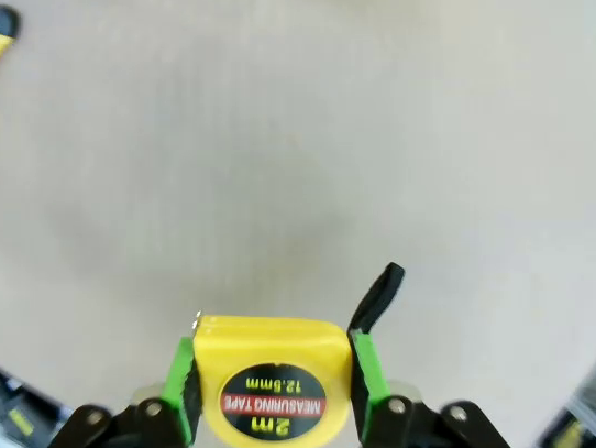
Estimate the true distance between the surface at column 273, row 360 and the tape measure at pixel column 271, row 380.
0.7 centimetres
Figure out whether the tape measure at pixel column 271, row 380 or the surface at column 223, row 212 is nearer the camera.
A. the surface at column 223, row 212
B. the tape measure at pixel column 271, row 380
B
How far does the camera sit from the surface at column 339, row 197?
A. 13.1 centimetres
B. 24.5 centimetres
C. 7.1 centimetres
B
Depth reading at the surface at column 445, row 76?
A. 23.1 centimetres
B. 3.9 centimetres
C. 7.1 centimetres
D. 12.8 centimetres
A
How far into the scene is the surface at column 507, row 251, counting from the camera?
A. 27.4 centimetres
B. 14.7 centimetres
A
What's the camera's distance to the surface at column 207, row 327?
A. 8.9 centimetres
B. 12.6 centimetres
B
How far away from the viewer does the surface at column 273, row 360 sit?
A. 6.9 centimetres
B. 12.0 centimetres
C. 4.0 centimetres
B
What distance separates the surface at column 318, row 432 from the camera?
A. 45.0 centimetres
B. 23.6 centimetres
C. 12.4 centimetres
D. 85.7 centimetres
C
